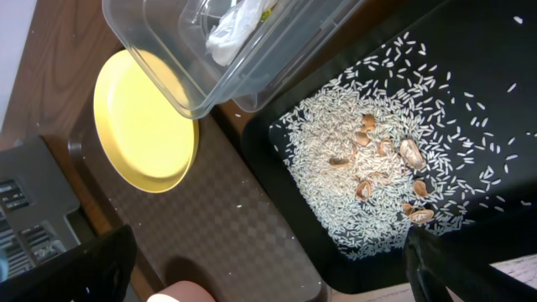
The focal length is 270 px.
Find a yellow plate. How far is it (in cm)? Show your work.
Position in the image: (148, 137)
Edge pixels: (95, 84), (185, 174)
Apparent size = √((185 - 95)² + (174 - 84)²) = 127 px
Real size ≈ 17.6 cm
Distance from the camera = focal length · real size / apparent size = 270 · 17.6 / 127 = 37.4 cm
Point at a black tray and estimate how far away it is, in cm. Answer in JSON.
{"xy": [474, 23], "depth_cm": 19.2}
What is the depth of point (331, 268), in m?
0.27
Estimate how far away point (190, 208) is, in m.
0.37
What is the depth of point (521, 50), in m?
0.18
